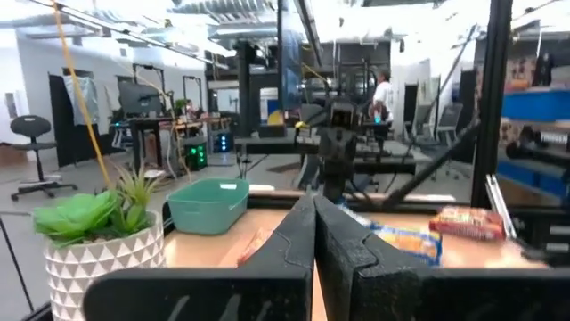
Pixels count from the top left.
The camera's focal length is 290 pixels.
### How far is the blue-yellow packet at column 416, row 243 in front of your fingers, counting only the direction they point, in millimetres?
313 mm

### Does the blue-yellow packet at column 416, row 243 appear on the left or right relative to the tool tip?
right

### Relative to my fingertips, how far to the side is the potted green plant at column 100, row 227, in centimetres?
left: 22.8 cm

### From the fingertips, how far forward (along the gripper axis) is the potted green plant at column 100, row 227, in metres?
0.190 m

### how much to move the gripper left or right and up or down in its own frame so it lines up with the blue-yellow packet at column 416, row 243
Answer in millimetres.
right: 206 mm and down: 237 mm

